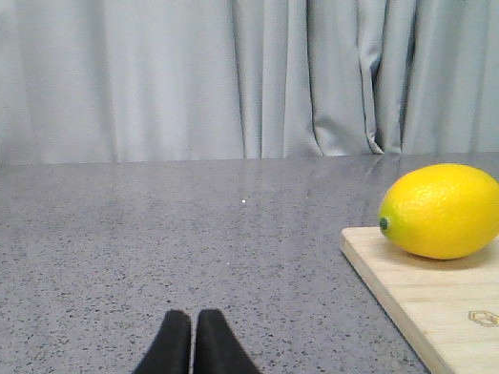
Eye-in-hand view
[request] Centring the wooden board @ [440, 302] horizontally in the frame: does it need to travel right or left?
[reply] left
[request] Does a forward translation of 10 centimeters carry the gripper's fingertips past the point level with the lemon? (Y/N)
[reply] N
[request] If the gripper stays put, does the lemon need to shift left to align with it? (Y/N)
[reply] Y
[request] On the screen, to get to the wooden board @ [440, 302], which vertical direction does the lemon need to take?
[reply] down
